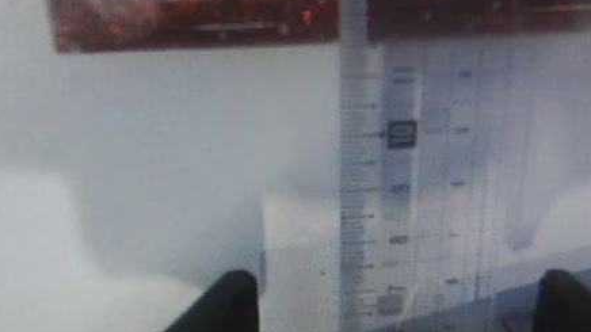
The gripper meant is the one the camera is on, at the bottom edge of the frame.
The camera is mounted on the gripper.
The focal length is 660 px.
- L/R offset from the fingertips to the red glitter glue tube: 4 cm left
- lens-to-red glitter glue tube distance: 10 cm
